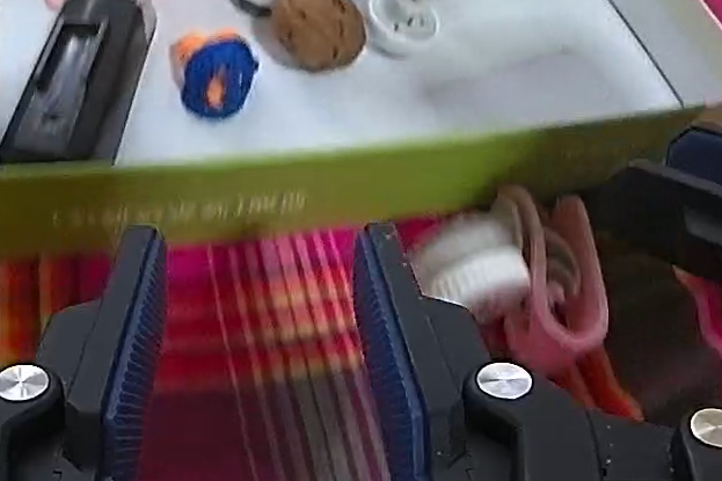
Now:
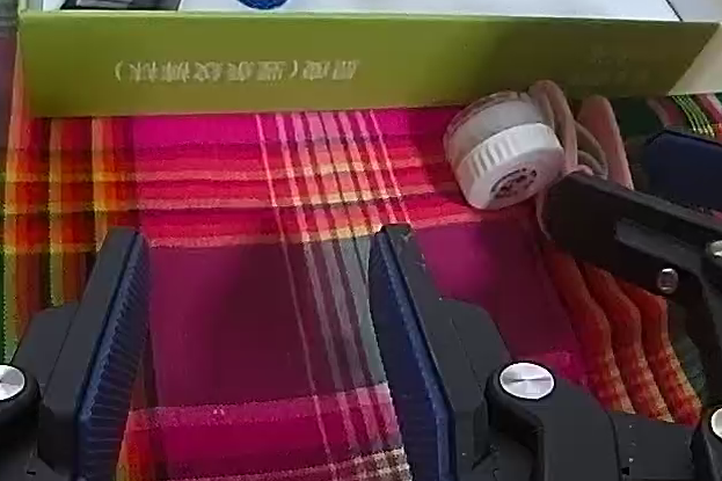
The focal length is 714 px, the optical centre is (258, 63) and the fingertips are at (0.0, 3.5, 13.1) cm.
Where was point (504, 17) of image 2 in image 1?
[466, 135]
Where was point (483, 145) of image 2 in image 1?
[442, 278]
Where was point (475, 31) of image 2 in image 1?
[435, 150]
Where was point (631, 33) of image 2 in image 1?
[605, 130]
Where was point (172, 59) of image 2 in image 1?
[110, 205]
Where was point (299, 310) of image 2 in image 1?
[252, 456]
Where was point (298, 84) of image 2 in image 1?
[245, 220]
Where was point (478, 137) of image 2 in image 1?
[436, 267]
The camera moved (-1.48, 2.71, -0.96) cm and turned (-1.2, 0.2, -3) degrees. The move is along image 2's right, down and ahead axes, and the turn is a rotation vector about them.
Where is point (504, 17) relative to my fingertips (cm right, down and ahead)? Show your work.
In image 1: (466, 135)
Lens distortion: small
With the camera's turn undone = (466, 135) rotated by (1.2, -0.2, 3) degrees = (459, 131)
Shift in y = 131 − 17 = 114 px
Pixels from centre = 131 − 63 = 68 px
Depth = (focal length × move down − pixels from centre × move ahead) / shift = (714 × 2.71 − 68 × (-0.96)) / 114 = (1934.94 − (-65.28)) / 114 = 2000.22 / 114 = 17.5 cm
Right of the camera ≈ 6.3 cm
Down from the camera ≈ -1.2 cm
From the fingertips = (right, down, depth) − fingertips = (6.3, -1.2, 17.5) − (0.0, 3.5, 13.1) = (6.3, -4.7, 4.4) cm
Would the fingertips close on that exact spot? no
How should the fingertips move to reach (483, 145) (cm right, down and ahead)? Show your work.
In image 1: (442, 278)
Lens distortion: large, but it mostly cancels out here
With the camera's turn undone = (442, 278) rotated by (1.2, -0.2, 3) degrees = (427, 271)
Shift in y = 271 − 145 = 126 px
Pixels from centre = 271 − 63 = 208 px
Depth = (focal length × move down − pixels from centre × move ahead) / shift = (714 × 2.71 − 208 × (-0.96)) / 126 = (1934.94 − (-199.68)) / 126 = 2134.62 / 126 = 16.9 cm
Right of the camera ≈ 5.6 cm
Down from the camera ≈ 2.0 cm
From the fingertips = (right, down, depth) − fingertips = (5.6, 2.0, 16.9) − (0.0, 3.5, 13.1) = (5.6, -1.5, 3.8) cm
Would the fingertips close on that exact spot? no
